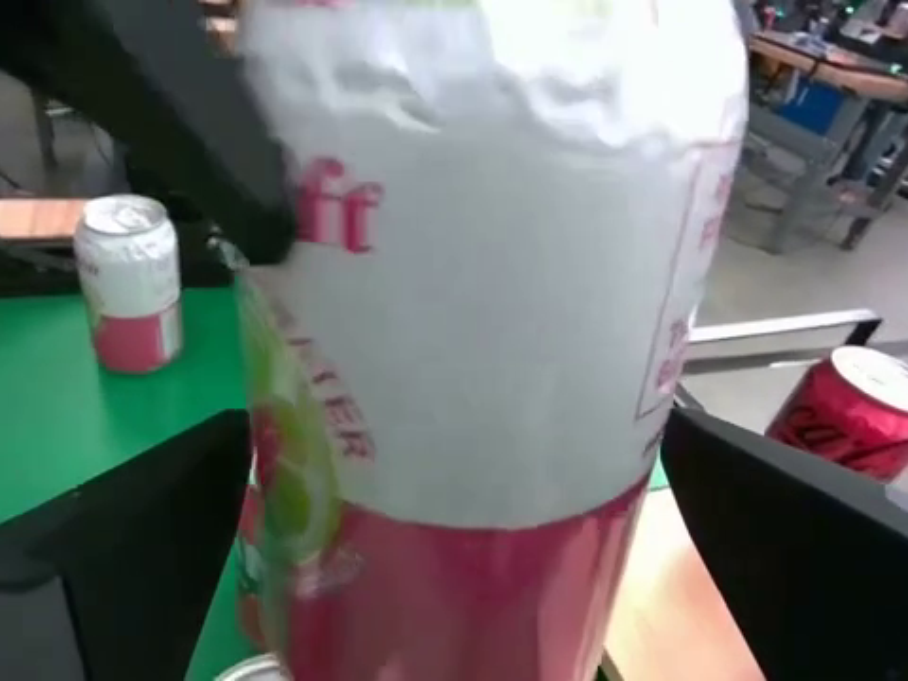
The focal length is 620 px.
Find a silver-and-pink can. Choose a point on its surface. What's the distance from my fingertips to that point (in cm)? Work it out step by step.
Where the fingertips would meet: at (472, 443), depth ≈ 10.9 cm
Silver-and-pink can: at (127, 263), depth ≈ 40.8 cm
Ahead = object depth - fingertip depth = 40.8 - 10.9 = 29.9 cm
Right of the fingertips ≈ -19.9 cm
Down from the fingertips ≈ -6.8 cm
Total distance = sqrt(ahead^2 + right^2 + down^2) = sqrt(29.9^2 + (-19.9)^2 + (-6.8)^2) = 36.6 cm
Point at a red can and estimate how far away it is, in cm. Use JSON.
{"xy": [863, 407], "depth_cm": 31.1}
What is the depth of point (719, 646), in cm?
32.0
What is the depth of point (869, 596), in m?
0.066
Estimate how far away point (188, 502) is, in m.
0.082
